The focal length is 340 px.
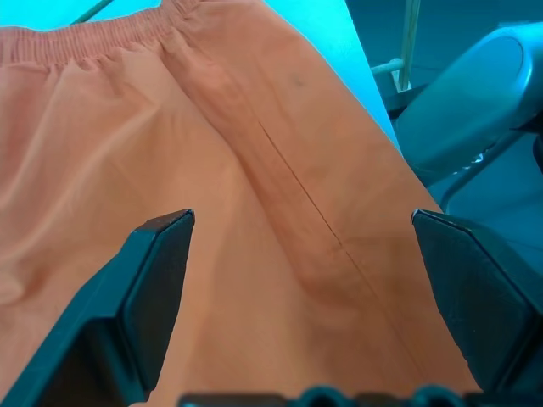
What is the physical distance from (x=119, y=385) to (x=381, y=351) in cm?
9.3

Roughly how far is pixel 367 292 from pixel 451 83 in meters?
0.265

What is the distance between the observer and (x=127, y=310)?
62 mm

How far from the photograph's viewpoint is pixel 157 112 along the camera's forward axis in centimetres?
17.7

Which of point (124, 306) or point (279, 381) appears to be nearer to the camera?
point (124, 306)

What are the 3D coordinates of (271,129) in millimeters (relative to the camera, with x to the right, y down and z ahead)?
(0, -39, 177)

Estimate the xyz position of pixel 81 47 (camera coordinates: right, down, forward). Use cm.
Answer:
(-11.5, -9.4, 20.2)

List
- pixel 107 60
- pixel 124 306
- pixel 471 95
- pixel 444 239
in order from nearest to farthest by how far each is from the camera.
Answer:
1. pixel 124 306
2. pixel 444 239
3. pixel 107 60
4. pixel 471 95

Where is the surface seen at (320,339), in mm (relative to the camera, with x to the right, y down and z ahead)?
(19, 52, 125)

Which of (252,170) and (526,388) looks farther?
(252,170)

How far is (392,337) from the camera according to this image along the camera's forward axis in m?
0.123

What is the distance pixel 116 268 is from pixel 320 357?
0.279ft

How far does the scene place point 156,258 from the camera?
0.073 metres

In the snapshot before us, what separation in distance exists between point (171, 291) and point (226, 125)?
11.9 centimetres

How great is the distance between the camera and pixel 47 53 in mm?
199

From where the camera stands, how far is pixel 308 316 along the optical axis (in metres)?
0.130

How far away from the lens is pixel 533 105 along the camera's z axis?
26.9 centimetres

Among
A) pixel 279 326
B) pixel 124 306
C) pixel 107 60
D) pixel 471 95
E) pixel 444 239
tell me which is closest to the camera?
pixel 124 306

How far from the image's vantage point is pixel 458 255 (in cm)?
8.1

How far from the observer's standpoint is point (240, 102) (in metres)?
0.187

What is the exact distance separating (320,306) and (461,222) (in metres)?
0.067

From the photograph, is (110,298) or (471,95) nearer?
(110,298)
